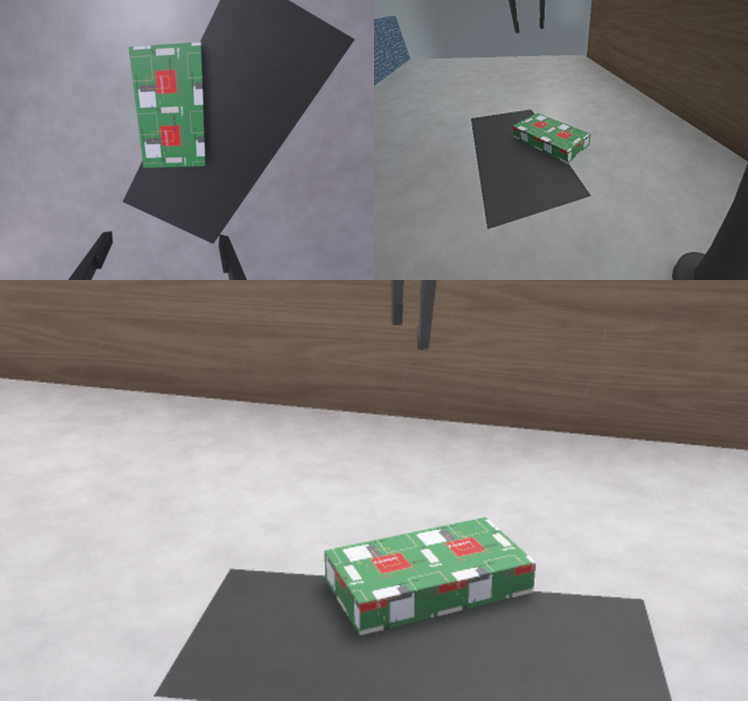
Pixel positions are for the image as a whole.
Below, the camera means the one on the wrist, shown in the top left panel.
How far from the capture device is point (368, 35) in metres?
0.343

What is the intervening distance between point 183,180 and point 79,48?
28.8cm

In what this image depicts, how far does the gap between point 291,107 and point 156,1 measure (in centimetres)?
27.3

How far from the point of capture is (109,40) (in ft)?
1.204

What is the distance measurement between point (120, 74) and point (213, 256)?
40.8 centimetres

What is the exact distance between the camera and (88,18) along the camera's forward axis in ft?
1.179

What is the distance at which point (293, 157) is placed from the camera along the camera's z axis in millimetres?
406

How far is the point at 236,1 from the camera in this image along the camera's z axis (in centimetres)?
34.0

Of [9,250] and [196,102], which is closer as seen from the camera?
[196,102]

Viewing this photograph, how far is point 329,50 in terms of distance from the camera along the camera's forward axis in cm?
35.2

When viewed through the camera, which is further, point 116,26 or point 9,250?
point 9,250

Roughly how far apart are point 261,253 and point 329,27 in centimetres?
43.3

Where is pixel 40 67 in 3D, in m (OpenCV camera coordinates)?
(-0.247, -0.123, 0.386)

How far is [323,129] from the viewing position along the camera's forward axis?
38.8cm

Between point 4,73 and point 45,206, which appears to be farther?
point 45,206

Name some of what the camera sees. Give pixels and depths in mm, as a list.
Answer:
- box (169, 104): 353 mm

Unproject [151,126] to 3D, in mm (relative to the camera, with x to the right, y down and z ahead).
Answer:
(-58, -22, 365)

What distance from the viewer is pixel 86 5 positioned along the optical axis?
35.4 cm
